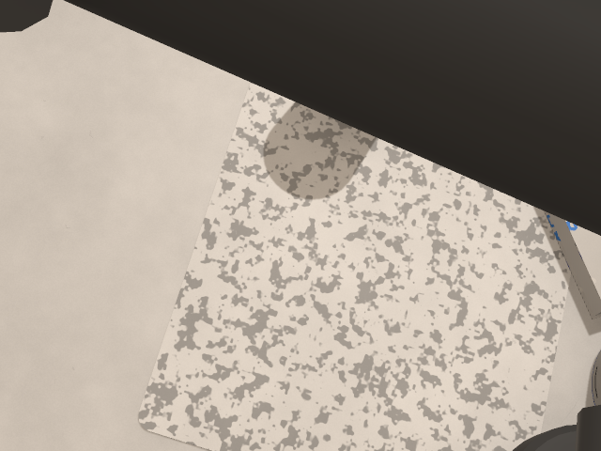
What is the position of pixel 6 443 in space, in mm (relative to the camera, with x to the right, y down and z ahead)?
(-162, 120, 528)

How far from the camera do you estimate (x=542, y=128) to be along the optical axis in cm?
20.2

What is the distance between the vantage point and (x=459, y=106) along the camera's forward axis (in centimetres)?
20.9

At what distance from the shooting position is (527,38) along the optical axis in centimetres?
20.1

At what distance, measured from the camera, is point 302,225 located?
23.21 inches

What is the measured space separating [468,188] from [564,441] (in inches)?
6.56

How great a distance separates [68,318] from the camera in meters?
0.555

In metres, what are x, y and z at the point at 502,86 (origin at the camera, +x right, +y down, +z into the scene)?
(0.042, -0.029, 0.203)

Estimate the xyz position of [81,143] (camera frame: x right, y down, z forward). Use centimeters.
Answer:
(-13.5, -5.1, 59.2)

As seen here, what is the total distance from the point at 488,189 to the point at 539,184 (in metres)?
0.407

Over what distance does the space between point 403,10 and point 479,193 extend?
413 millimetres

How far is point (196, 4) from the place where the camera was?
0.750 feet

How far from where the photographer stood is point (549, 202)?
0.215 metres

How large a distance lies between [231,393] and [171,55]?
22.0 cm

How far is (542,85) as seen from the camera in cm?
20.0

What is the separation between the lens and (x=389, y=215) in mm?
599
